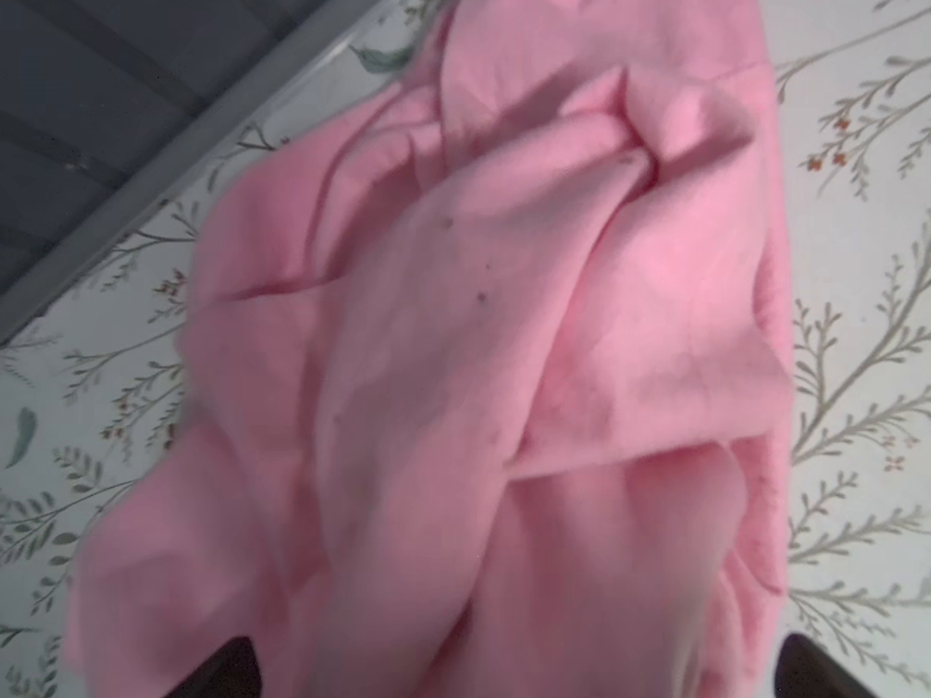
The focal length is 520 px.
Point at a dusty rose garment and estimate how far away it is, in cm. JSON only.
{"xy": [465, 490], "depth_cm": 9.2}
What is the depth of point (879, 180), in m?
0.15
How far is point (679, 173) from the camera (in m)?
0.11
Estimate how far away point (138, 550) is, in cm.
13.6
